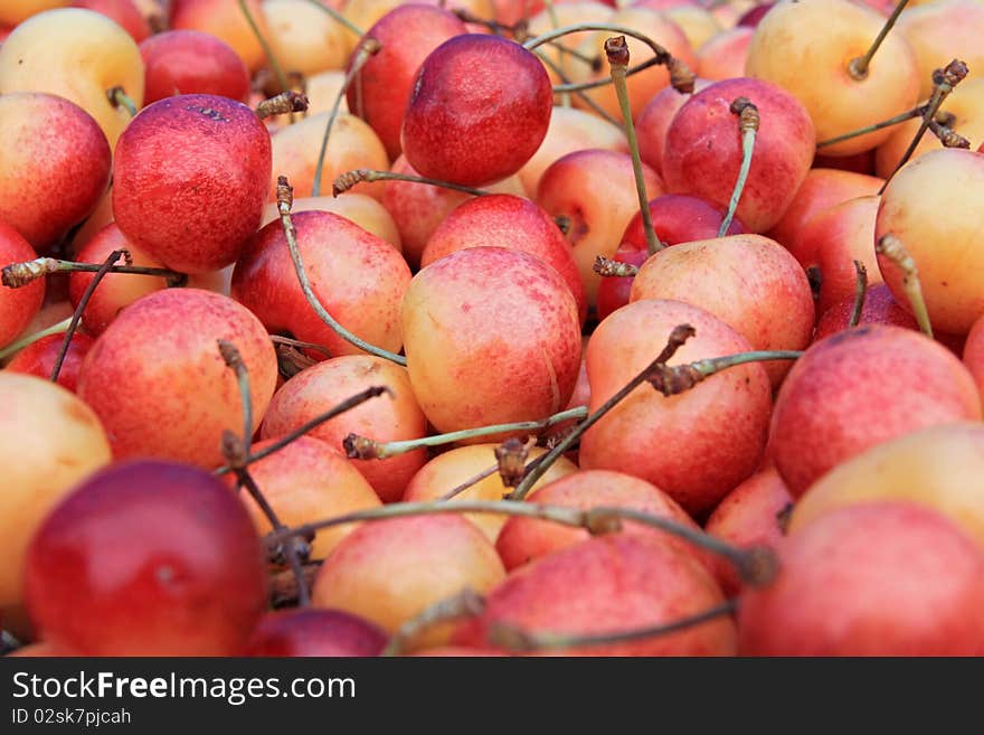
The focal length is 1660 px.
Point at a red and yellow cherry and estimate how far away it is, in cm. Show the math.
Location: (608, 599)
Endpoints: (488, 599), (722, 599)
Apparent span = 722 − 488 = 234 px
Physical span ≈ 2.0 cm
Depth = focal length × physical span ÷ apparent span = 1660 × 2.0 ÷ 234 = 14.2 cm
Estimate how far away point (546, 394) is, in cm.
20.6
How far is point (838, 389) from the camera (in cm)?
16.0
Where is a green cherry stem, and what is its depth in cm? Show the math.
Location: (557, 514)
Endpoints: (266, 536), (772, 554)
Apparent span = √((772 − 266)² + (554 − 536)²) = 506 px
Physical span ≈ 4.5 cm
Depth = focal length × physical span ÷ apparent span = 1660 × 4.5 ÷ 506 = 14.8 cm
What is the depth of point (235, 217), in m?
0.219
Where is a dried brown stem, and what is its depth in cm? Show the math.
Location: (601, 412)
Endpoints: (511, 497), (692, 327)
Apparent span = √((692 − 511)² + (497 − 327)²) = 248 px
Physical span ≈ 2.8 cm
Depth = focal length × physical span ÷ apparent span = 1660 × 2.8 ÷ 248 = 18.7 cm
